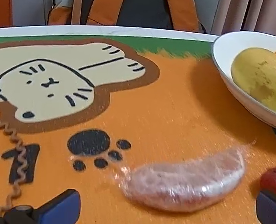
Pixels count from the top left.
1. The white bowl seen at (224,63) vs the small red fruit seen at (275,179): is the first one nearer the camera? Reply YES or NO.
NO
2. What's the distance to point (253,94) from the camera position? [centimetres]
roughly 25.1 cm
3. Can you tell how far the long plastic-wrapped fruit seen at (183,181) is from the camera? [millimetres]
roughly 188 mm
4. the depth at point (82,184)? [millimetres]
roughly 203 mm
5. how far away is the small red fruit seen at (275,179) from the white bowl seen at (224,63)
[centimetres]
roughly 14.9 cm
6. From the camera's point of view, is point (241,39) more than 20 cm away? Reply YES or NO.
YES
